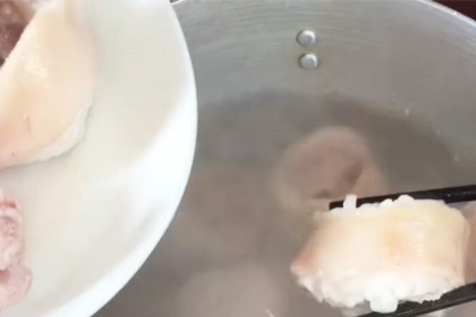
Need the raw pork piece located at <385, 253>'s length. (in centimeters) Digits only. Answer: 7.0
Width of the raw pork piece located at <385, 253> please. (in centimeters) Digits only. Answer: 4.2
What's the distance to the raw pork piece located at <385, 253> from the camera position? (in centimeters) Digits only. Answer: 45.5
